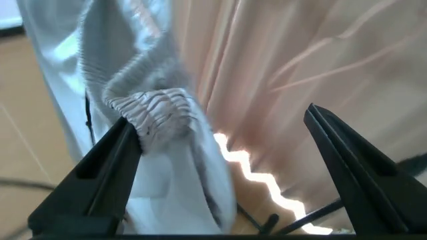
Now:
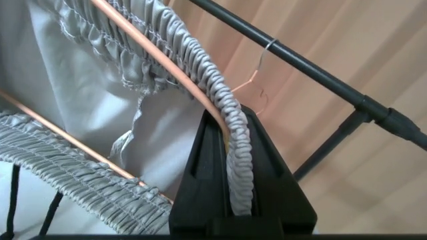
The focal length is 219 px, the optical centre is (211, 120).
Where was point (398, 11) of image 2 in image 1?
out of view
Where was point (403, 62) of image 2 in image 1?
out of view
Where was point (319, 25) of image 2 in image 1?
out of view
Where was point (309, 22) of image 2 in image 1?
out of view
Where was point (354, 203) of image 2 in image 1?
out of view
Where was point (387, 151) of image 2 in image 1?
out of view
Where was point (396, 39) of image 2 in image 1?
out of view
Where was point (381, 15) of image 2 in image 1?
out of view
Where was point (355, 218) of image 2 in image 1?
out of view
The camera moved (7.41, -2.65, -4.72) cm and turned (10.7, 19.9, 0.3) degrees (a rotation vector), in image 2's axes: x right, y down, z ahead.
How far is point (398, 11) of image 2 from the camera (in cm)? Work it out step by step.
Same point in image 1: out of view, so can't triangulate
Estimated depth ≈ 48.4 cm
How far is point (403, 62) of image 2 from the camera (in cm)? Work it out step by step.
Same point in image 1: out of view, so can't triangulate
Estimated depth ≈ 52.1 cm
